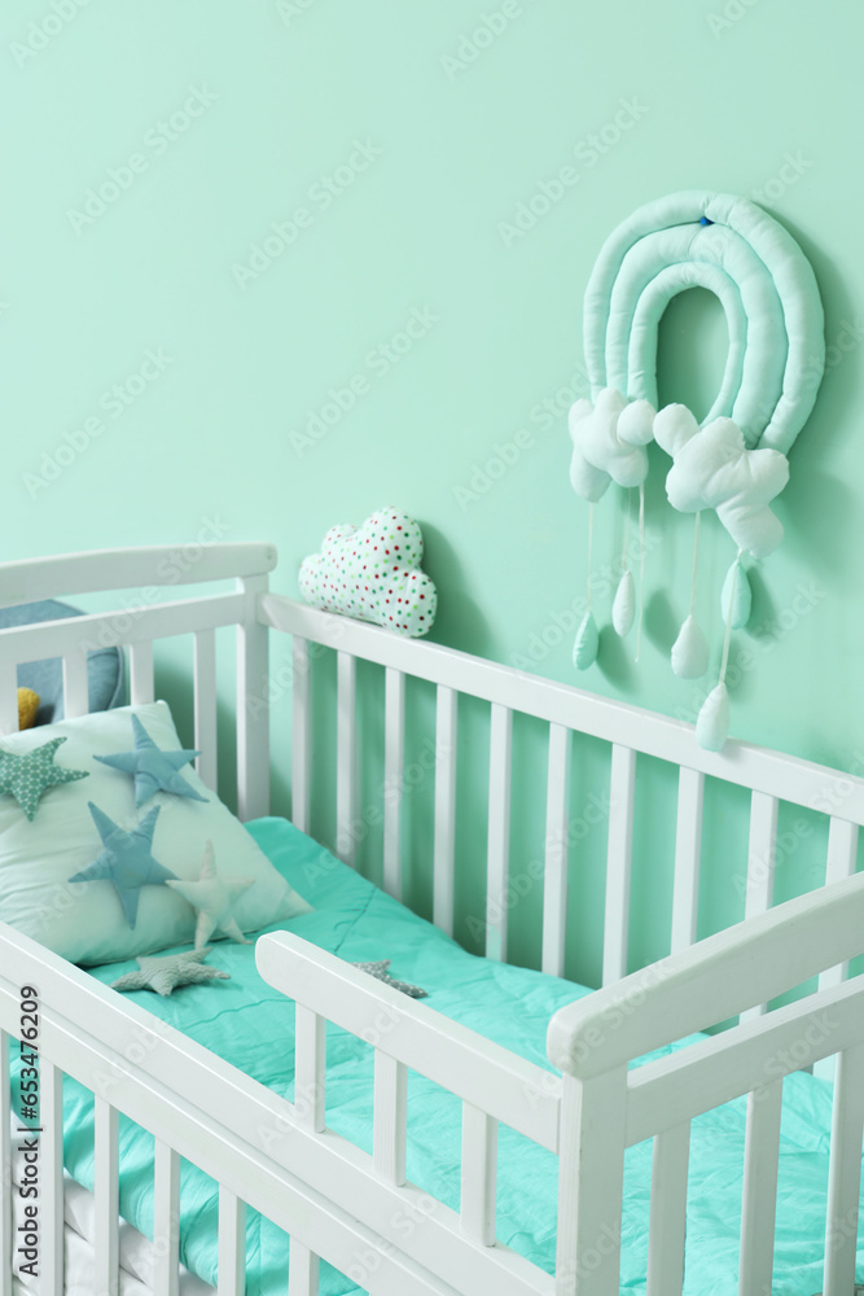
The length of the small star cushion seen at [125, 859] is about 0.16 m.
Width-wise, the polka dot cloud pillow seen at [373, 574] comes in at 0.17 m.
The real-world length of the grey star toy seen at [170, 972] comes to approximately 0.14 m.
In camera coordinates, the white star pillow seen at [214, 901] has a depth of 2.47 m.
